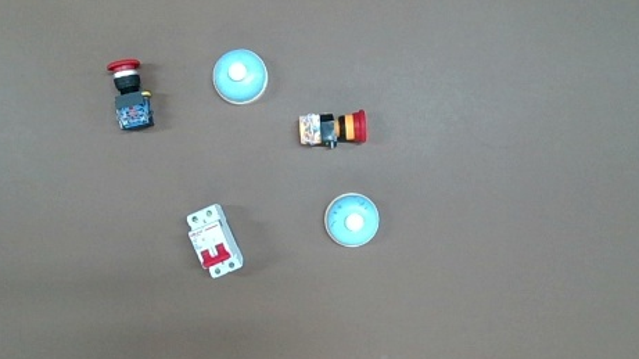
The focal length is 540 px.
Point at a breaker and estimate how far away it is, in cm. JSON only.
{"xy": [216, 243], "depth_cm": 58.4}
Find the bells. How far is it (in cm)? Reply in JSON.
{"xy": [240, 75], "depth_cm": 60.6}
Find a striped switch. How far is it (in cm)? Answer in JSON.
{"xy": [336, 129], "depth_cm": 61.7}
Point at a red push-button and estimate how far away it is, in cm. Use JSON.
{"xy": [129, 96], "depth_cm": 61.2}
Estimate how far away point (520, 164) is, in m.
0.643
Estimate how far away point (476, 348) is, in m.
0.655
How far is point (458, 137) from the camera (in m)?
0.642
